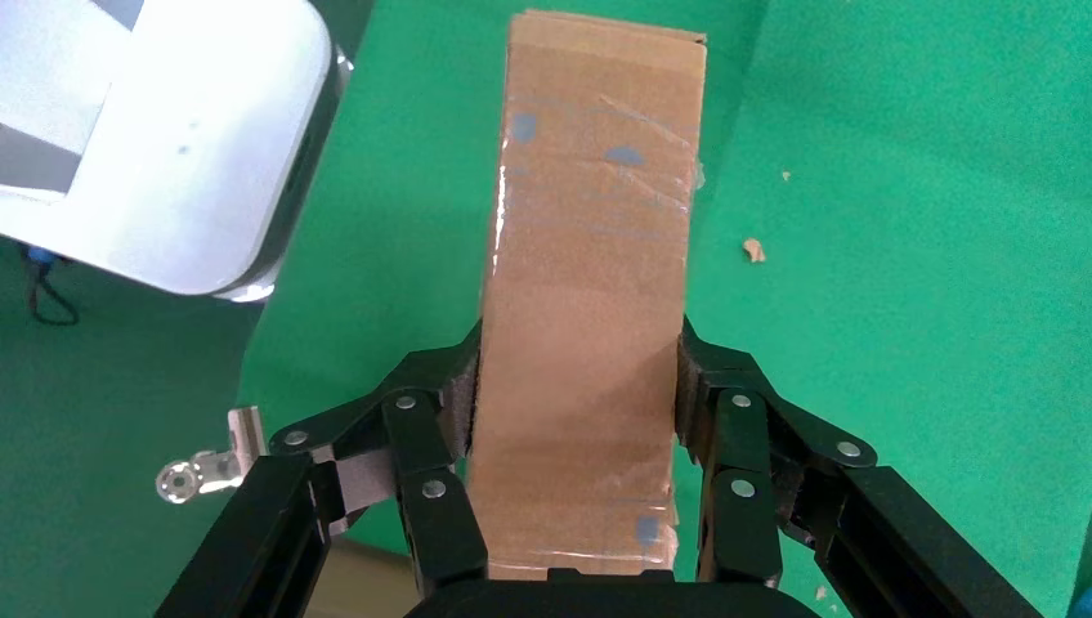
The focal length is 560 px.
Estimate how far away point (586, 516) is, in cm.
14.4
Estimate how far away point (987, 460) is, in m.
0.39
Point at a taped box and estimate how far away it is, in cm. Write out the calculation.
Location: (604, 80)
Edges: (484, 292), (682, 304)
Apparent size = √((682 - 484)² + (304 - 292)²) = 198 px
Real size ≈ 5.2 cm
Distance from the camera = focal length · real size / apparent size = 560 · 5.2 / 198 = 14.7 cm
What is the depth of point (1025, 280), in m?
0.40
